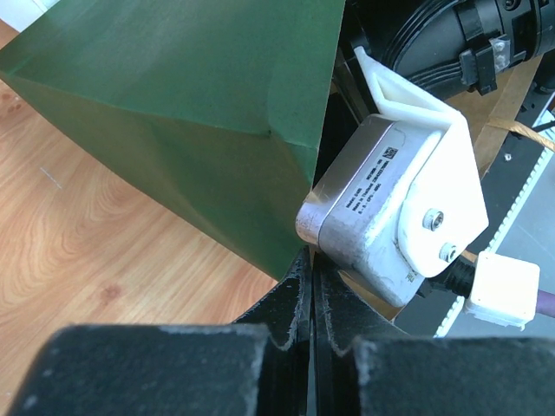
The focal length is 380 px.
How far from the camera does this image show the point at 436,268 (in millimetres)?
99

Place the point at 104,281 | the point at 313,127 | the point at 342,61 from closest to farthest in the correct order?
the point at 313,127 < the point at 342,61 < the point at 104,281

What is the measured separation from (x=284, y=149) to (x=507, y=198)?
16.27 inches

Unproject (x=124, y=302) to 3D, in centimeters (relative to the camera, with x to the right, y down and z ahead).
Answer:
(-12.4, 7.7, 32.0)

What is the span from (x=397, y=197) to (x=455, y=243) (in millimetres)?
26

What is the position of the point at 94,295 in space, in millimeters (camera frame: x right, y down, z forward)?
(-146, 70, 316)

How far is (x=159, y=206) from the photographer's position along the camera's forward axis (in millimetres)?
335

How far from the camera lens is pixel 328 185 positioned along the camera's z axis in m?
0.10

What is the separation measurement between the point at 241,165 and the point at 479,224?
7.4 cm

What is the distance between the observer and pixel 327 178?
106 millimetres

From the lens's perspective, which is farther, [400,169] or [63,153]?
[63,153]

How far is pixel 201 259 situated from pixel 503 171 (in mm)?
350

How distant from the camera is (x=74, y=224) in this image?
320mm

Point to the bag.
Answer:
(186,104)

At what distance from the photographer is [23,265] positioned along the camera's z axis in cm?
30.9

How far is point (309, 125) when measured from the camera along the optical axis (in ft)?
0.29

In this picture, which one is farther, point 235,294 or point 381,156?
point 235,294

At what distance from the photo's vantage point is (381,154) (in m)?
0.10
